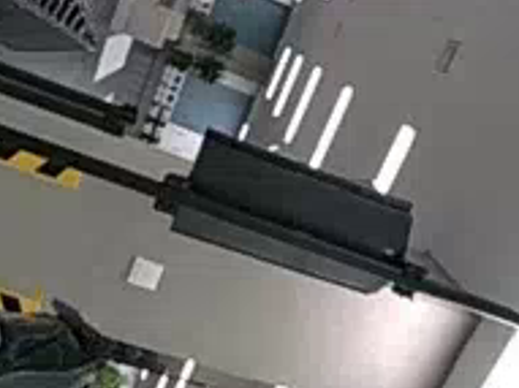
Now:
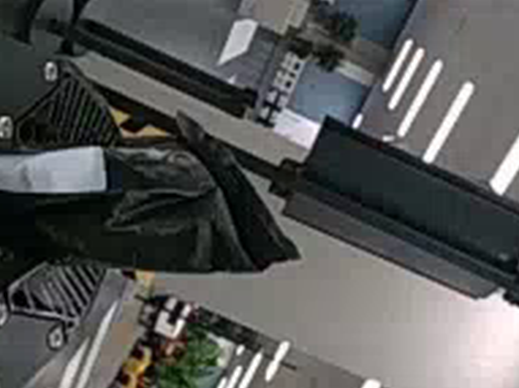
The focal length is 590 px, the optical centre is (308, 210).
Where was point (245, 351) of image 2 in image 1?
[150, 375]
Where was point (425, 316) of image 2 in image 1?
[323, 317]
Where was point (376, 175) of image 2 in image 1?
[261, 183]
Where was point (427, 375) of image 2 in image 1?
[333, 375]
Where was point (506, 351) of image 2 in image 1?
[402, 341]
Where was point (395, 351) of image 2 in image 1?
[298, 354]
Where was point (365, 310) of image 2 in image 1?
[265, 318]
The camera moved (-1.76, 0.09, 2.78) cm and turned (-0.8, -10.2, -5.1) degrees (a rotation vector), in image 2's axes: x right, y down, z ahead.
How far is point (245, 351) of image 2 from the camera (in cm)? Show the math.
Match in image 1: (150, 375)
Lens distortion: small
Corrected for the turn = (150, 375) rotated by (0.8, 10.2, 5.1) degrees = (246, 351)
Parallax in x = 246 - 245 = 1 px, too small to triangulate
Depth ~ 800.3 cm
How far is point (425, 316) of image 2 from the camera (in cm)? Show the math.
Match in image 1: (323, 317)
Lens distortion: small
Corrected for the turn = (323, 317) rotated by (0.8, 10.2, 5.1) degrees = (420, 316)
Parallax in x = 420 - 425 = -5 px, too small to triangulate
Depth ~ 255.0 cm
